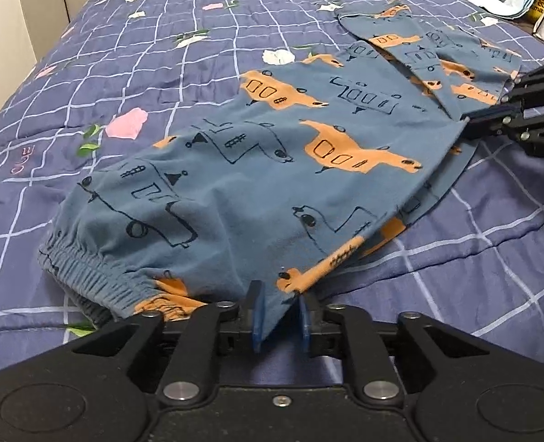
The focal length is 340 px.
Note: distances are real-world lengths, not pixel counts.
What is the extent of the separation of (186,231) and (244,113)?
0.487ft

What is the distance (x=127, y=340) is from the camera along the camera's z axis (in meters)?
0.086

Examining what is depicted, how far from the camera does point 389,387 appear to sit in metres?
0.060

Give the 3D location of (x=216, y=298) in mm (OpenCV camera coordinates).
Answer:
(-26, 37, 158)

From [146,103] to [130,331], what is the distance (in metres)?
0.287

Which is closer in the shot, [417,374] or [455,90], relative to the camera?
[417,374]

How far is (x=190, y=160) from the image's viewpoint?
20.6 centimetres

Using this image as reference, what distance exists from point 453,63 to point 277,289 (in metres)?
0.372

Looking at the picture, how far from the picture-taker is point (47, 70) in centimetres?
41.9

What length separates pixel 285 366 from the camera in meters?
0.151

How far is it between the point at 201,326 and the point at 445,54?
0.441m

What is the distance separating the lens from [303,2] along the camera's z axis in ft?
1.918

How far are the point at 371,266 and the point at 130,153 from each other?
20.3 cm

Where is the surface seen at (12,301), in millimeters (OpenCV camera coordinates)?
(-165, 52, 166)

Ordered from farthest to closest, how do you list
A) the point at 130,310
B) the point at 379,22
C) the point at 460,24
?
the point at 460,24, the point at 379,22, the point at 130,310

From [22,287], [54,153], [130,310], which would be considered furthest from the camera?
[54,153]

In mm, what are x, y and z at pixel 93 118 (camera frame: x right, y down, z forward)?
(-184, -104, 305)

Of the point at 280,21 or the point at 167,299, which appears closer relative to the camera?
the point at 167,299

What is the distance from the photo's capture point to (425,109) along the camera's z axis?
29.0 centimetres

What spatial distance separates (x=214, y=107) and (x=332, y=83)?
4.84 inches

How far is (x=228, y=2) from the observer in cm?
58.6

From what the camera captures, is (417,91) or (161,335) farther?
(417,91)

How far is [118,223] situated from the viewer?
0.518 feet
